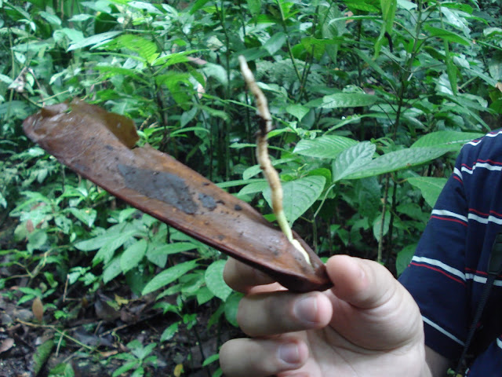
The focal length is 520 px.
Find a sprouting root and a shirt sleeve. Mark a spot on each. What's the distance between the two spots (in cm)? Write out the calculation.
Sprouting root: pixel (265, 156), depth ~ 32.5 cm
Shirt sleeve: pixel (443, 271), depth ~ 58.4 cm
Offset across the image ~ 23.6 cm
Depth offset = 58.4 - 32.5 = 25.9 cm
Total distance = sqrt(offset across the image**2 + depth offset**2) = sqrt(23.6**2 + 25.9**2) = 35.0 cm
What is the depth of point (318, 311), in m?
0.375
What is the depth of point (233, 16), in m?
0.835
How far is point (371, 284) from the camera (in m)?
0.390
